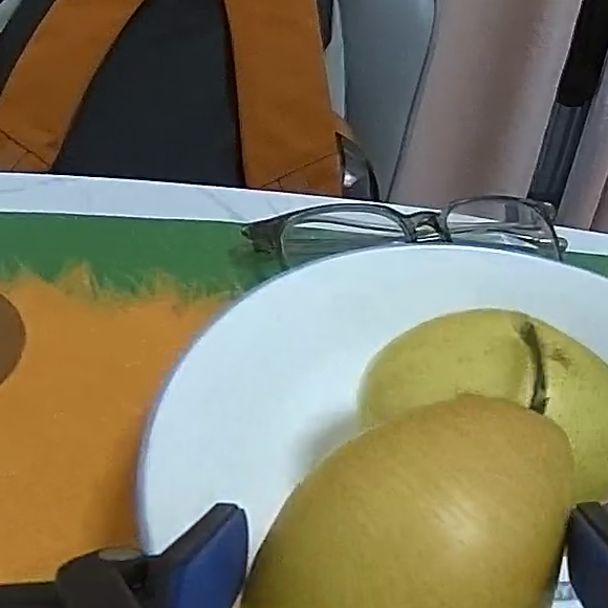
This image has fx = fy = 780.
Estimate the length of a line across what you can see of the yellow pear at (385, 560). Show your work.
Real size ≈ 5.0 cm
Edge pixels: (267, 536), (551, 594)
Size in the image = √((551 − 267)² + (594 − 536)²) = 290 px
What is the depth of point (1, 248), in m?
0.291
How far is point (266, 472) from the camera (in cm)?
21.0
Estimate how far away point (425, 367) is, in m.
0.198
